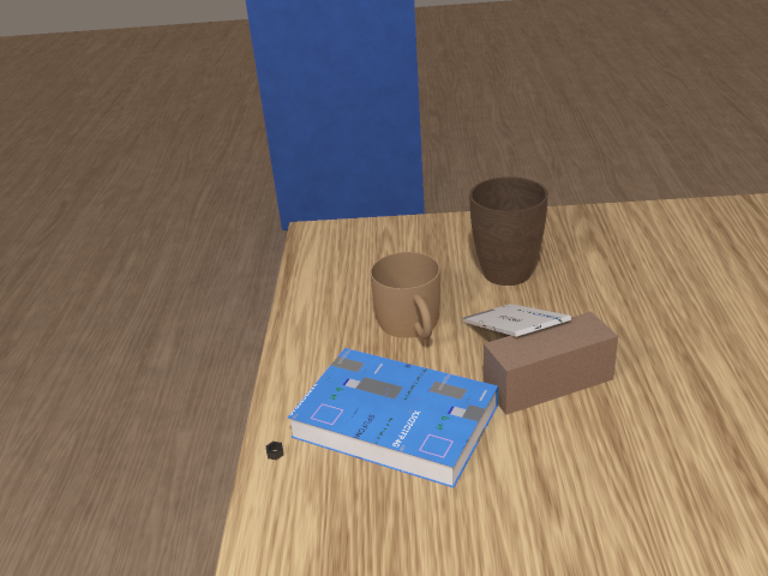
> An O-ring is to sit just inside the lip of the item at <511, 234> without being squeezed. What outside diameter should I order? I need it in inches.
3 inches
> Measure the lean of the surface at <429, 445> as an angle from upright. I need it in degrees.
90 deg
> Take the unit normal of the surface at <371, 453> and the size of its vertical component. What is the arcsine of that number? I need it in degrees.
1 deg
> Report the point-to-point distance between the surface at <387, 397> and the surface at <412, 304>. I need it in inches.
5 inches
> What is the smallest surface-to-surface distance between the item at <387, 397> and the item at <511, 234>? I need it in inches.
8 inches
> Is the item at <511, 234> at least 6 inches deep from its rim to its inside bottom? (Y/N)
N
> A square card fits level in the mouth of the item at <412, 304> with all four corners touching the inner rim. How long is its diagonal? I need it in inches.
3 inches
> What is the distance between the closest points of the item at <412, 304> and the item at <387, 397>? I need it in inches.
2 inches
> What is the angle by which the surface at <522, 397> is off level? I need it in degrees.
90 deg
